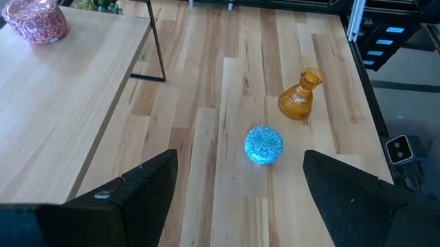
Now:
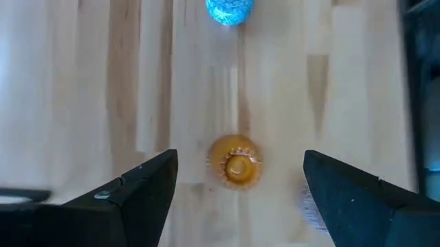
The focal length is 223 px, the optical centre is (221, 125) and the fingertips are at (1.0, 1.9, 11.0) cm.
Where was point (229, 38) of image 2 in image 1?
[260, 174]
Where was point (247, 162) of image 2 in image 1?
out of view
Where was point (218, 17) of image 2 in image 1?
[255, 159]
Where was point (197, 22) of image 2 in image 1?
[236, 158]
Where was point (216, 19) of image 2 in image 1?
[252, 160]
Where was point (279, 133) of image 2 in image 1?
out of view
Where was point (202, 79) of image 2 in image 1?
[238, 206]
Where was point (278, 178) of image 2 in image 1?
out of view
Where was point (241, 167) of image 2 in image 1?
out of view
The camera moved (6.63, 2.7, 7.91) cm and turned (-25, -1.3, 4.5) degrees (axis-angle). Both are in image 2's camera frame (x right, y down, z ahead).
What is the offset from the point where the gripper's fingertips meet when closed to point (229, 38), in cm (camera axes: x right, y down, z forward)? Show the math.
Same point in image 1: (260, 174)
Lens distortion: small
Corrected for the turn = (260, 174) rotated by (25, 1.3, -4.5) degrees = (265, 72)
Parallax in x = 265 - 229 = 36 px
Pixels from centre = 265 - 221 = 44 px
Depth = (focal length * move right - pixels from centre * move ahead) / parallax = (223 * 6.63 - 44 * 7.91) / 36 = (1478.49 - 348.04) / 36 = 1130.45 / 36 = 31.4 cm
Right of the camera = (x - centre x) * depth / focal length = (229 - 221) * 31.4 / 223 = 1.1 cm
Down from the camera = (y - centre y) * depth / focal length = (38 - 125) * 31.4 / 223 = -12.3 cm
Offset = (right, down, depth) - fingertips = (1.1, -12.3, 31.4) - (1.0, 1.9, 11.0) = (0.1, -14.2, 20.4) cm
Between the fingers? no
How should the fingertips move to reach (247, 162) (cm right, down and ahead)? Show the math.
Same point in image 1: out of view, so can't triangulate
Depth by eye ≈ 20.9 cm
Right of the camera = (x - centre x) * depth / focal length = (247 - 221) * 20.9 / 223 = 2.4 cm
Down from the camera = (y - centre y) * depth / focal length = (162 - 125) * 20.9 / 223 = 3.5 cm
Offset = (right, down, depth) - fingertips = (2.4, 3.5, 20.9) - (1.0, 1.9, 11.0) = (1.4, 1.6, 9.9) cm
Between the fingers? no
